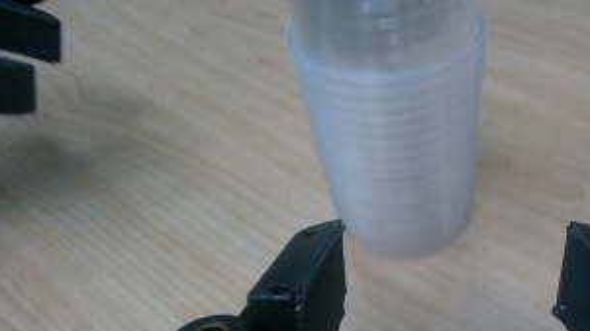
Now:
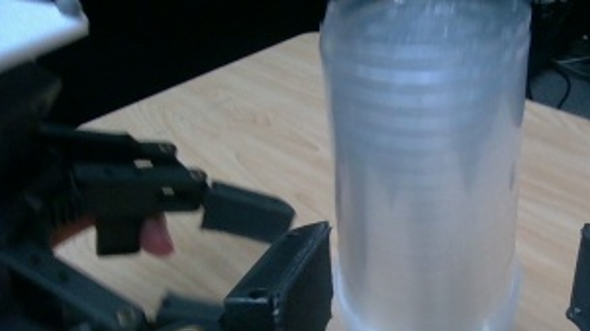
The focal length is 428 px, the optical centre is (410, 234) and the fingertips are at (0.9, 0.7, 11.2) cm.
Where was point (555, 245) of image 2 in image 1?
[532, 84]
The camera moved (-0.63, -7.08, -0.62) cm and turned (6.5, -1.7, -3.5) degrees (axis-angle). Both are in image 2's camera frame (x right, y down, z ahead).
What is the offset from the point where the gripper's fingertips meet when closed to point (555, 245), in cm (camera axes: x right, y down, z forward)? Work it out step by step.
Match in image 1: (532, 84)
Lens distortion: small
Without the rotation = (532, 84) rotated by (-6.5, 1.7, 3.5) degrees = (549, 143)
Shift in y = 143 - 245 = -102 px
Pixels from centre = 143 - 234 = -91 px
Depth = (focal length × move down - pixels from centre × move ahead) / shift = (428 × (-7.08) - (-91) × (-0.62)) / (-102) = (-3030.24 - 56.42) / (-102) = -3086.66 / (-102) = 30.3 cm
Right of the camera = (x - centre x) × depth / focal length = (555 - 410) × 30.3 / 428 = 10.3 cm
Down from the camera = (y - centre y) × depth / focal length = (245 - 234) × 30.3 / 428 = 0.8 cm
Offset = (right, down, depth) - fingertips = (10.3, 0.8, 30.3) - (0.9, 0.7, 11.2) = (9.4, 0.1, 19.1) cm
Would the fingertips close on that exact spot? no
